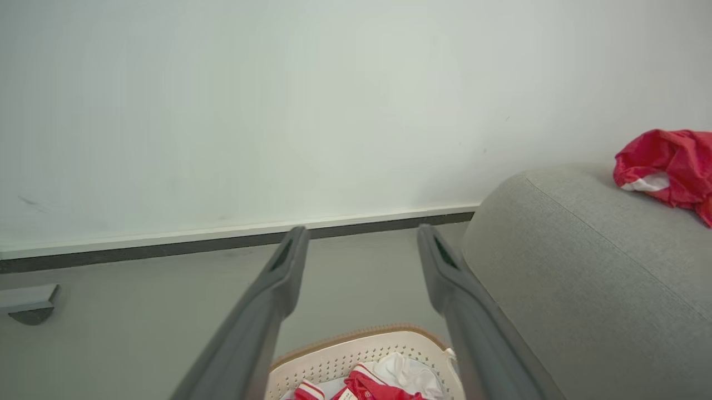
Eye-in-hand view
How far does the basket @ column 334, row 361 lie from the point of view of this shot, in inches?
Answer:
16.6
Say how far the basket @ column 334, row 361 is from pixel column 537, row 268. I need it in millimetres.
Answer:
363
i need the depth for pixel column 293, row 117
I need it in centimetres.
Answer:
55.4
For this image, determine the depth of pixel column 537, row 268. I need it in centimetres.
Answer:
44.5
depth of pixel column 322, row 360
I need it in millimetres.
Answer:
407
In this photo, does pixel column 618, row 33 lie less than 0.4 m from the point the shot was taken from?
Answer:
no
